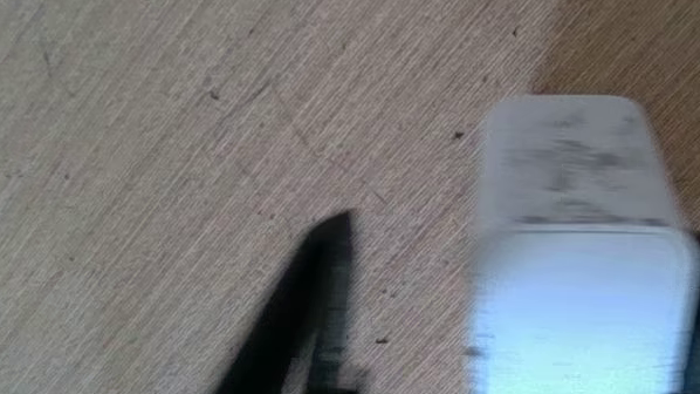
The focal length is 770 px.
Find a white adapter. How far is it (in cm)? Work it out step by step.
Position in the image: (588, 263)
Edge pixels: (475, 305), (693, 314)
Size in the image = sqrt((693 - 475)**2 + (314 - 305)**2) = 218 px
Physical size ~ 3.0 cm
Distance from the camera = focal length * physical size / size in the image = 770 * 3.0 / 218 = 10.6 cm
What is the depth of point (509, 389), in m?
0.107
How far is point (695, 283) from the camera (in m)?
0.102
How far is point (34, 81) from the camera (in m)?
0.153
